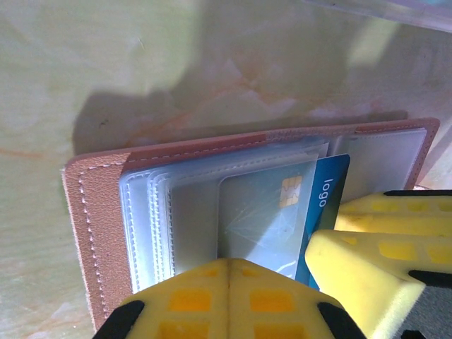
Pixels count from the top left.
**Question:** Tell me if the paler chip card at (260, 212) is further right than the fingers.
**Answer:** yes

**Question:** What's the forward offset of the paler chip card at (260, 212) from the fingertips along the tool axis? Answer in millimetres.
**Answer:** Roughly 5 mm ahead of the tips.

